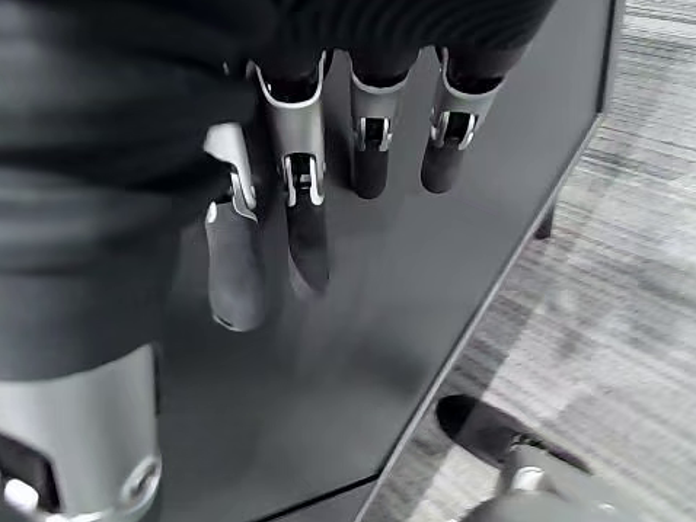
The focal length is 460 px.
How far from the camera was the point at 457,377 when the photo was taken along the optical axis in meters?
0.645

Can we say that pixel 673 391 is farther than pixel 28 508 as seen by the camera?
Yes

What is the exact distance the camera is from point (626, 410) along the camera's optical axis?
1.806 feet

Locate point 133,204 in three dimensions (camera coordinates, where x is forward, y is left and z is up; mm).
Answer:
(63, 30, 8)

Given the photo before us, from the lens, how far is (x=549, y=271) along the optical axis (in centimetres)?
63.9

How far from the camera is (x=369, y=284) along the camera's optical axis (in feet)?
0.830

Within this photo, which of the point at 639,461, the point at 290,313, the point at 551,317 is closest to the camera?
the point at 290,313

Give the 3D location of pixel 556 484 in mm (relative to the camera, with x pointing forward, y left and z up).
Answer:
(311, -142, -153)

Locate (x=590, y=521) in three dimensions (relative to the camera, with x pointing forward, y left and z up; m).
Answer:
(0.250, -0.133, -0.143)

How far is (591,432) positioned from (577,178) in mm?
342

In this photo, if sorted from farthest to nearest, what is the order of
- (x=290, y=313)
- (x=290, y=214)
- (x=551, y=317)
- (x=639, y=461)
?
(x=551, y=317), (x=639, y=461), (x=290, y=313), (x=290, y=214)

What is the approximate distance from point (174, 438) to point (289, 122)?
13.5 centimetres

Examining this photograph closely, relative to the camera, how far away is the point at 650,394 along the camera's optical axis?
1.794 ft

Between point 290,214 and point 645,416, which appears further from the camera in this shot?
point 645,416

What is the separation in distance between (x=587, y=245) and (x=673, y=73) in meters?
0.264

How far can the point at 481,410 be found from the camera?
606 mm

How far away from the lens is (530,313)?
0.632 metres

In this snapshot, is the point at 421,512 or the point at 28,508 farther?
the point at 421,512

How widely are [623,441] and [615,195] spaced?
12.42 inches

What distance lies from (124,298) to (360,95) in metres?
0.097

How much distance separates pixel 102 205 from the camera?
0.196ft

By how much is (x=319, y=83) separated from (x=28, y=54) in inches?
3.74

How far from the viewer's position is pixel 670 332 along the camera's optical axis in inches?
22.04
